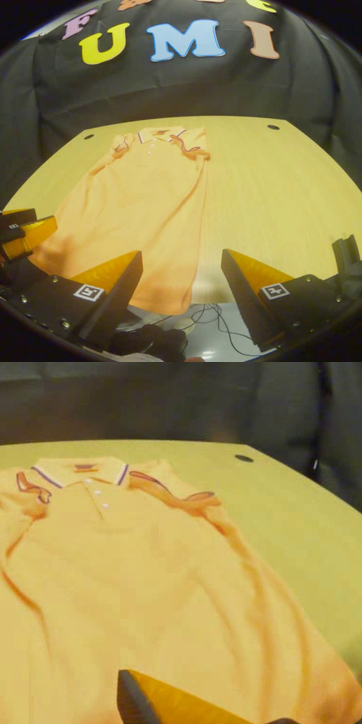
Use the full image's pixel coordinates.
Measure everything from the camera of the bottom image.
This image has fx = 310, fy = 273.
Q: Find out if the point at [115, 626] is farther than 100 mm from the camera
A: Yes
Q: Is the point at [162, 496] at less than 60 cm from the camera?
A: Yes
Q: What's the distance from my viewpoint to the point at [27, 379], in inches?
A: 23.8 in or so.
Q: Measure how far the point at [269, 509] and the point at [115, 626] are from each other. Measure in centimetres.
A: 40.4 cm or so.
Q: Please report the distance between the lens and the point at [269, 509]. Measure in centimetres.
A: That's 55.5 cm.
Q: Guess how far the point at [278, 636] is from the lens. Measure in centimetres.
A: Estimated at 26.8 cm.
